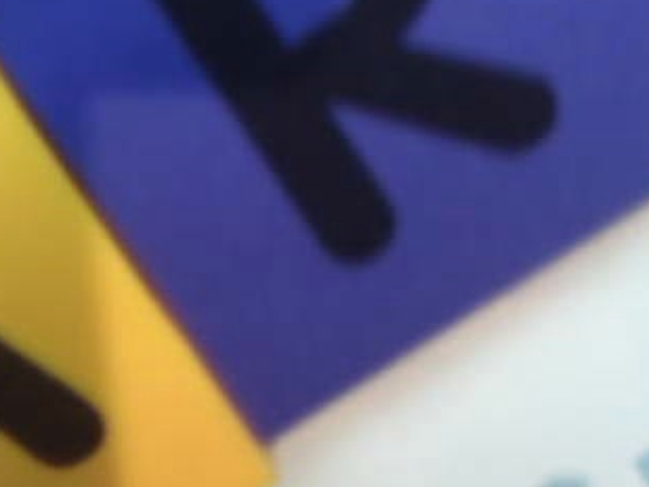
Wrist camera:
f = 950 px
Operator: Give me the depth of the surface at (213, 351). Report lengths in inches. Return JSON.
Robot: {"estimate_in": 3.0}
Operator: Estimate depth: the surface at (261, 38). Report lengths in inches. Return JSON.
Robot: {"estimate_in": 2.7}
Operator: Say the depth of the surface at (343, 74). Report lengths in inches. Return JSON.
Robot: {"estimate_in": 2.8}
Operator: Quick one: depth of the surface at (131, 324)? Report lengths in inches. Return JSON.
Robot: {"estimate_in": 2.9}
